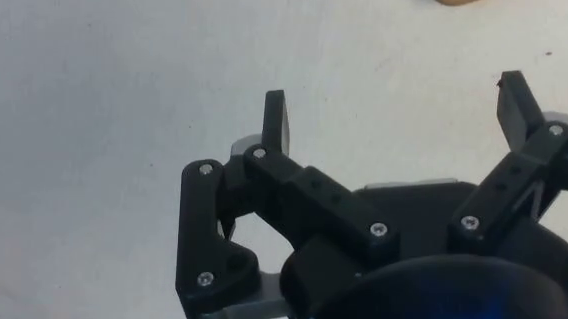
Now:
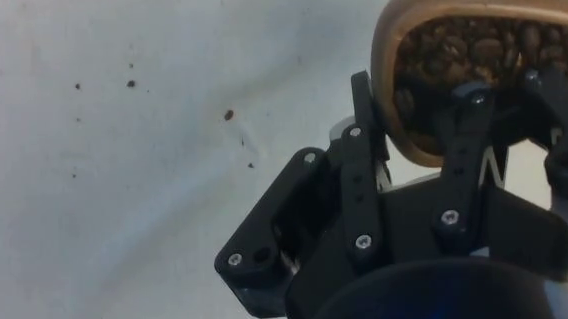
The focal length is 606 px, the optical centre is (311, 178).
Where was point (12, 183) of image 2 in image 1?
out of view
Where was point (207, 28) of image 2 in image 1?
out of view
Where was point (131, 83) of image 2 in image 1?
out of view
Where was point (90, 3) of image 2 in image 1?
out of view
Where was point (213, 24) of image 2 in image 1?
out of view
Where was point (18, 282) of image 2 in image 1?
[118, 70]
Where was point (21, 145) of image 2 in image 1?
out of view
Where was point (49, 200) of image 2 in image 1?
out of view
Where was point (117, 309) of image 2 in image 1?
[212, 123]
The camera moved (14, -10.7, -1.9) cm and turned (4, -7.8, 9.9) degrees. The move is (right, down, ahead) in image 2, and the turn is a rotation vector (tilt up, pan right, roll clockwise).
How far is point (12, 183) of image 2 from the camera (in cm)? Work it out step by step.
Match in image 1: out of view, so can't triangulate
Estimated depth ≈ 42.0 cm
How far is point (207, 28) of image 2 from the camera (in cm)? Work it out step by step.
Match in image 1: out of view, so can't triangulate
Estimated depth ≈ 36.0 cm
